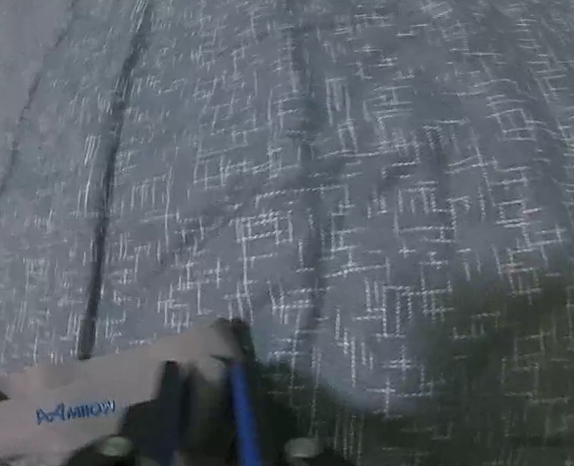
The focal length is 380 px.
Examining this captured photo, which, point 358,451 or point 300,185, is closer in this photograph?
point 358,451

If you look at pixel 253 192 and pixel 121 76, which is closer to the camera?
pixel 253 192

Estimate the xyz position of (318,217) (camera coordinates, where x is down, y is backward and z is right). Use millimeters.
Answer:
(-6, -148, 12)

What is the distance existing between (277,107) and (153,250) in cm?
8.7

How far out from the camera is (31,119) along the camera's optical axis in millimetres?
235

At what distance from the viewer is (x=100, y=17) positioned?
0.269 m

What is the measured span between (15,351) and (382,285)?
0.184 meters

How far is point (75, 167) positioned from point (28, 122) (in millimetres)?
92

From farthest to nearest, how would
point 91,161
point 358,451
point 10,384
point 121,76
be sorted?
point 121,76 > point 91,161 > point 10,384 > point 358,451

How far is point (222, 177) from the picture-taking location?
16.6cm

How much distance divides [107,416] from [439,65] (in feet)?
0.684

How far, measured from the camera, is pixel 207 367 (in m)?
0.121

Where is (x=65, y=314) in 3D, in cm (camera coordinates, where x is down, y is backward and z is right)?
(3.8, -16.0, -10.5)

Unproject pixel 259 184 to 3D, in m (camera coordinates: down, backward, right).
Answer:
(-0.020, -0.160, -0.011)

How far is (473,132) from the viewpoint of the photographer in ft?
0.476

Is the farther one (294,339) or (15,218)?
(15,218)

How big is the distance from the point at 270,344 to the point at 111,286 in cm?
7.9

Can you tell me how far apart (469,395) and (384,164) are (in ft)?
0.299

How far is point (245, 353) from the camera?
0.133 metres

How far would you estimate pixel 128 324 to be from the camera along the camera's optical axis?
0.150 m

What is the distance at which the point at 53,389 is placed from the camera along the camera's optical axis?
0.130 m

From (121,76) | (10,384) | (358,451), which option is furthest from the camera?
(121,76)

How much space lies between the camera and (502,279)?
0.122 metres
